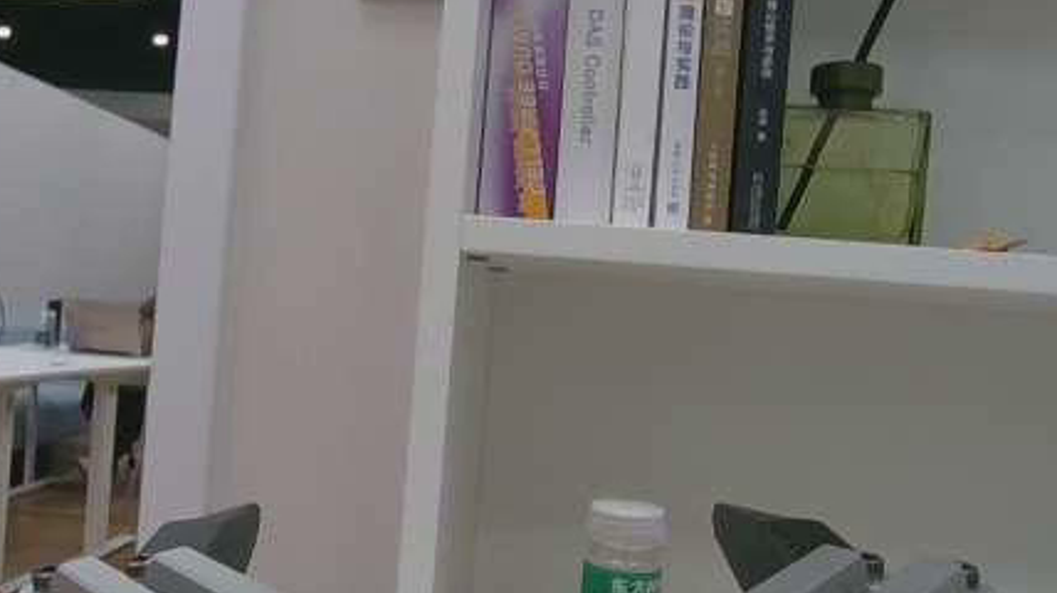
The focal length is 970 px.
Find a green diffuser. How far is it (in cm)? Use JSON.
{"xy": [855, 156], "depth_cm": 56.6}
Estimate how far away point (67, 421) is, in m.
4.370
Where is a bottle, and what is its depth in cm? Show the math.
Pixel: (628, 534)
Edges: (588, 551), (662, 558)
Size in pixels = √((662 - 588)² + (558 - 551)²) = 74 px
True size ≈ 3.7 cm
Distance = focal length · true size / size in pixels = 970 · 3.7 / 74 = 48.5 cm
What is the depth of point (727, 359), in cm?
69.5
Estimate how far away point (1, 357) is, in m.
3.317
